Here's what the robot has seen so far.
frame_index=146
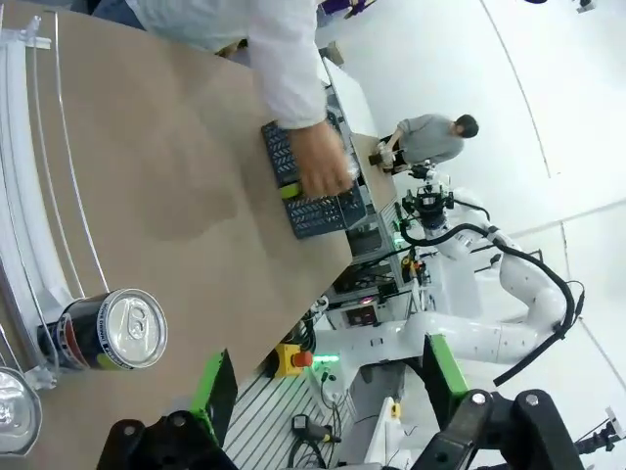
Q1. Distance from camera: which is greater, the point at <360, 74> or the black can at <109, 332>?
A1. the point at <360, 74>

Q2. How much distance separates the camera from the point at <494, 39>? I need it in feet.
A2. 11.7 ft

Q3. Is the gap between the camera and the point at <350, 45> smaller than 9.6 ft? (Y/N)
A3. N

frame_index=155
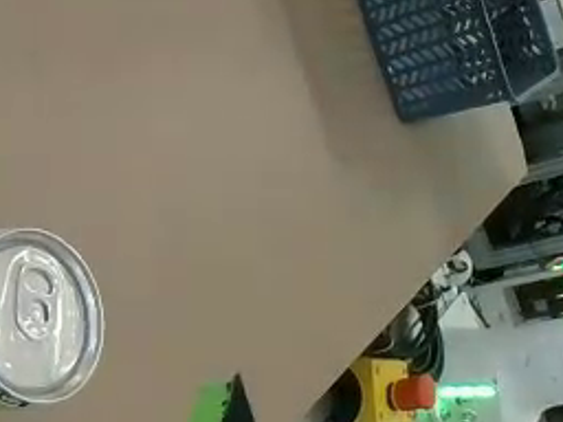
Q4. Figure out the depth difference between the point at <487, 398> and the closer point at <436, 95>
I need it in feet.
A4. 0.6 ft

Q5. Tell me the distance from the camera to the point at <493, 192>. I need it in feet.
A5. 3.2 ft

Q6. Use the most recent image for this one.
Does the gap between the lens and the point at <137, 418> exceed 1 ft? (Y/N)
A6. Y

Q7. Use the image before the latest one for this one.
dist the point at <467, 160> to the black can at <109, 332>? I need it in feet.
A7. 15.2 ft

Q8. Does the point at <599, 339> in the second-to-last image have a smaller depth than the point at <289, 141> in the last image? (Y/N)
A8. N

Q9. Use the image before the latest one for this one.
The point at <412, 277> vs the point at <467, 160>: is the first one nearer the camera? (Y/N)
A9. Y

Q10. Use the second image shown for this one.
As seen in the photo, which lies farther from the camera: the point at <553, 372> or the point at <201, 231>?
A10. the point at <553, 372>

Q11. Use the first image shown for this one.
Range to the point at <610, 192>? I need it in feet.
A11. 11.0 ft

